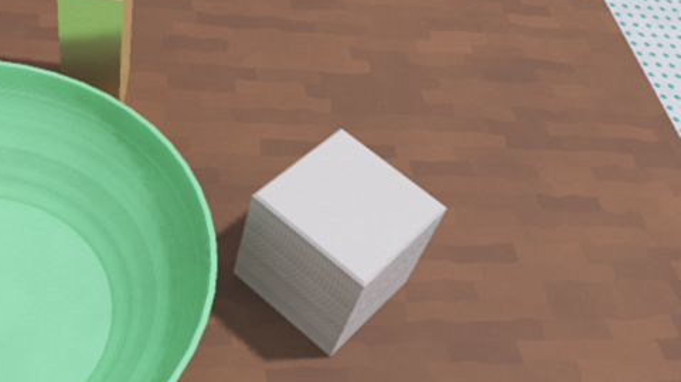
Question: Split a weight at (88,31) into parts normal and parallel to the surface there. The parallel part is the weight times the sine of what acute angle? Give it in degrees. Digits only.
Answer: 90

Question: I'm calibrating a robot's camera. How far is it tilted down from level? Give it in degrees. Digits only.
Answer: 48

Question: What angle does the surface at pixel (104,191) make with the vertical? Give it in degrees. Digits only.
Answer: 44

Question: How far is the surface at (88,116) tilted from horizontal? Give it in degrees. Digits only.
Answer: 62

